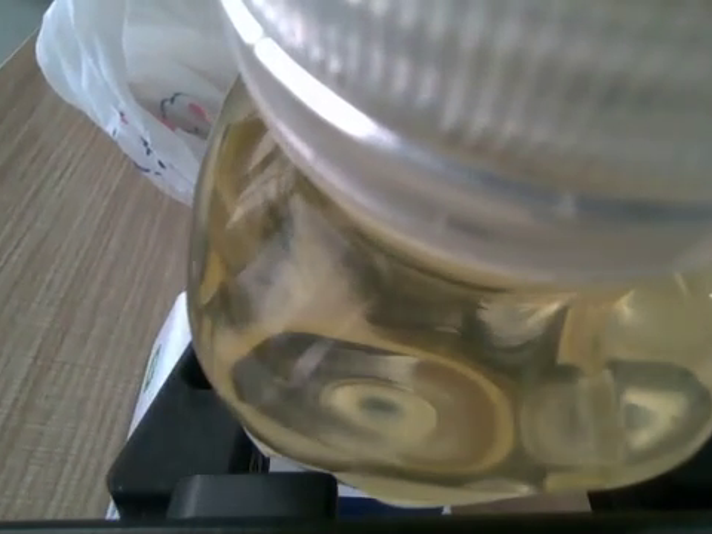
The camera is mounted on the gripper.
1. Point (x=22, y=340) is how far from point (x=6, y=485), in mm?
59 millimeters.
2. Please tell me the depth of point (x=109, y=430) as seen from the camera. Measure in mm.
199 millimeters.
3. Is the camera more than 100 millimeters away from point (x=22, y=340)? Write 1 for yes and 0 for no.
1
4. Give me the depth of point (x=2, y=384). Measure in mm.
192 millimeters.
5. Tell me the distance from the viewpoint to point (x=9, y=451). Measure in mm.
179 millimeters.
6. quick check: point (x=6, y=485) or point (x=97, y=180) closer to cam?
Point (x=6, y=485).
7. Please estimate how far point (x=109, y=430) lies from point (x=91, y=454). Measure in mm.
11 millimeters.
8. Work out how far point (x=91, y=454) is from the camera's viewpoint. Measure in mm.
190 millimeters.
